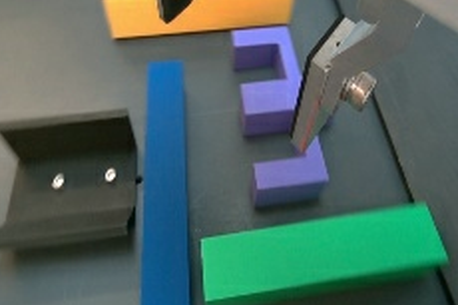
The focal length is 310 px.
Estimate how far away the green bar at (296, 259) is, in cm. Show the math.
Actual size ≈ 19.7 cm
Edge pixels: (203, 276), (436, 235)
Size in the image = √((436 - 203)² + (276 - 235)²) = 237 px
Distance = focal length × actual size / size in the image = 310 × 19.7 / 237 = 25.8 cm
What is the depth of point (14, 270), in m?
0.274
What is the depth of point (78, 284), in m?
0.270
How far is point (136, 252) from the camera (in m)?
0.284
